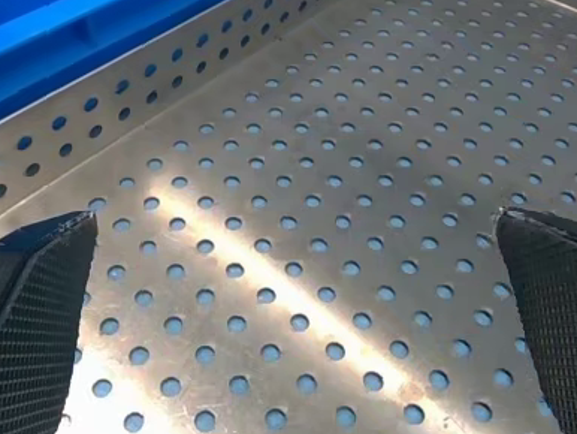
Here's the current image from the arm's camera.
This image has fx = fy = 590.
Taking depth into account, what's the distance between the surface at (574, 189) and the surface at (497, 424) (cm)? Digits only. 12.1
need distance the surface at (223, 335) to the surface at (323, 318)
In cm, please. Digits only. 3.6
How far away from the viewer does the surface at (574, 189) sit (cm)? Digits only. 26.9
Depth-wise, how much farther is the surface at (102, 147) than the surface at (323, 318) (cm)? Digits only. 3.5
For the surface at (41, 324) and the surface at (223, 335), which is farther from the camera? surface at (223, 335)
